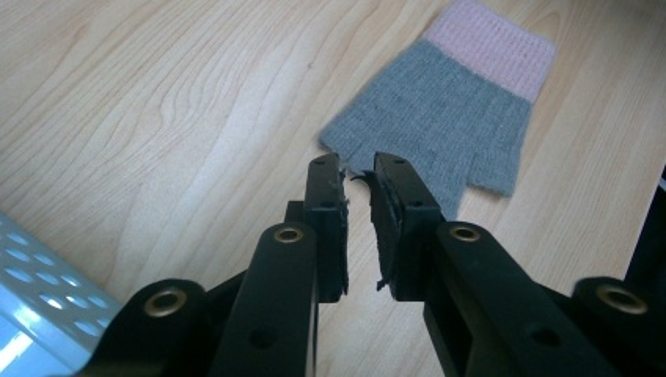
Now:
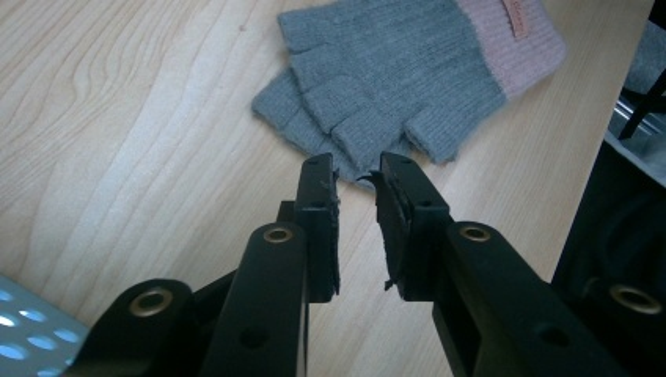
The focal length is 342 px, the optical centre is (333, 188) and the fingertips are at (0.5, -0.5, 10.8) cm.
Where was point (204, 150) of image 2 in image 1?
[274, 176]
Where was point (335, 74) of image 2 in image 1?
[391, 113]
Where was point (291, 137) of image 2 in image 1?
[355, 169]
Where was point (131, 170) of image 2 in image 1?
[207, 192]
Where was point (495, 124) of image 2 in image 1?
[547, 163]
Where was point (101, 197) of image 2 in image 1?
[179, 216]
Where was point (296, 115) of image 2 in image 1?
[359, 148]
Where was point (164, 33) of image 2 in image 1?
[240, 69]
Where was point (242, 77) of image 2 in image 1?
[309, 111]
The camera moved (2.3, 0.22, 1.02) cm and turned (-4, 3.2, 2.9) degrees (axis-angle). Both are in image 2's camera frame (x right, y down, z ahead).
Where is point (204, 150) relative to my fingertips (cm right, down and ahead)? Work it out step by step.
In image 1: (274, 176)
Lens distortion: small
Corrected for the turn = (274, 176) rotated by (4, -3.2, -2.9) degrees = (253, 155)
Disparity in x = 253 - 204 = 49 px
Pixels from centre = 253 - 333 = -80 px
Depth = (focal length * move right - pixels from centre * move ahead) / disparity = (342 * 2.3 - (-80) * 1.02) / 49 = (786.6 - (-81.6)) / 49 = 868.2 / 49 = 17.7 cm
Right of the camera = (x - centre x) * depth / focal length = (204 - 333) * 17.7 / 342 = -6.7 cm
Down from the camera = (y - centre y) * depth / focal length = (150 - 188) * 17.7 / 342 = -2.0 cm
Offset = (right, down, depth) - fingertips = (-6.7, -2.0, 17.7) - (0.5, -0.5, 10.8) = (-7.2, -1.5, 6.9) cm
Would the fingertips close on that exact spot? no
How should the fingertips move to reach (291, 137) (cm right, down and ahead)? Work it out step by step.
In image 1: (355, 169)
Lens distortion: small
Corrected for the turn = (355, 169) rotated by (4, -3.2, -2.9) degrees = (334, 144)
Disparity in x = 334 - 291 = 43 px
Pixels from centre = 334 - 333 = 1 px
Depth = (focal length * move right - pixels from centre * move ahead) / disparity = (342 * 2.3 - 1 * 1.02) / 43 = (786.6 - 1.02) / 43 = 785.58 / 43 = 18.3 cm
Right of the camera = (x - centre x) * depth / focal length = (291 - 333) * 18.3 / 342 = -2.2 cm
Down from the camera = (y - centre y) * depth / focal length = (137 - 188) * 18.3 / 342 = -2.7 cm
Offset = (right, down, depth) - fingertips = (-2.2, -2.7, 18.3) - (0.5, -0.5, 10.8) = (-2.7, -2.2, 7.5) cm
Would the fingertips close on that exact spot? no
